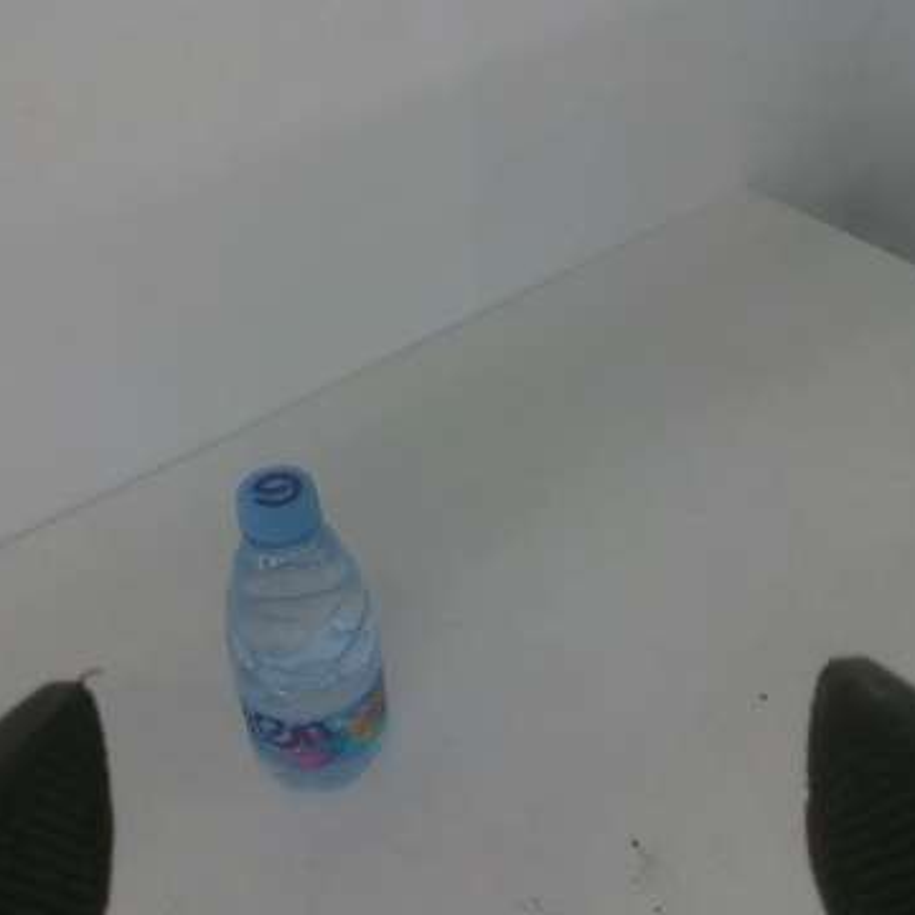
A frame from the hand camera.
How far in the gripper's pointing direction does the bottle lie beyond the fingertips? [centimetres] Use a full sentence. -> Only counting the approach direction, the bottle is forward of the fingertip plane by 30.2 cm.
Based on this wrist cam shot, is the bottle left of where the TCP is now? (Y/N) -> Y
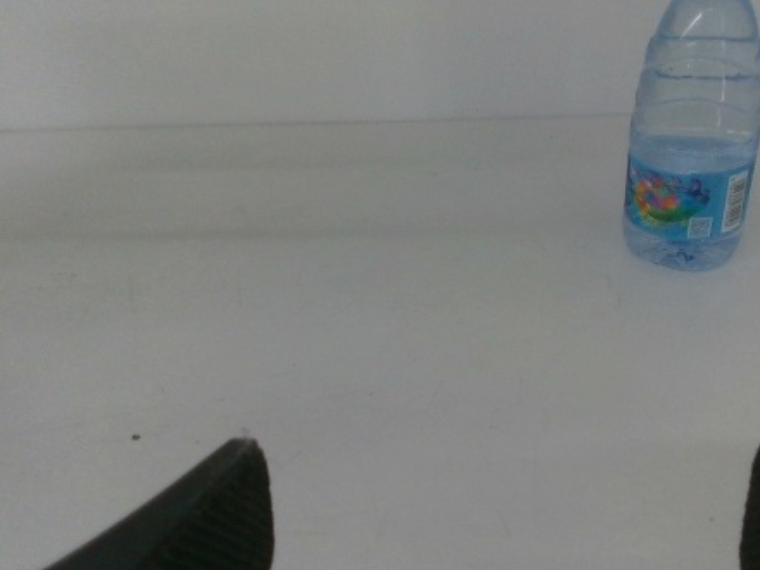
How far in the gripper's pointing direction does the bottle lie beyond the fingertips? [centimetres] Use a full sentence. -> Only counting the approach direction, the bottle is forward of the fingertip plane by 29.6 cm.
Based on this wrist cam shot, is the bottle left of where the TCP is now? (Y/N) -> N
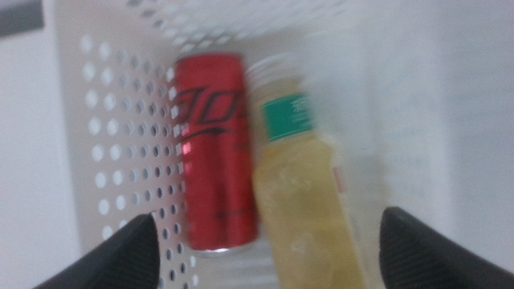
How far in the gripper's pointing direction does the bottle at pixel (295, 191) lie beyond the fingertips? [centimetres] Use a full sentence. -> Only counting the approach direction, the bottle at pixel (295, 191) is forward of the fingertip plane by 10.3 cm.
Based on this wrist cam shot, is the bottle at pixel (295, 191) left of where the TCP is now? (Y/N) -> N
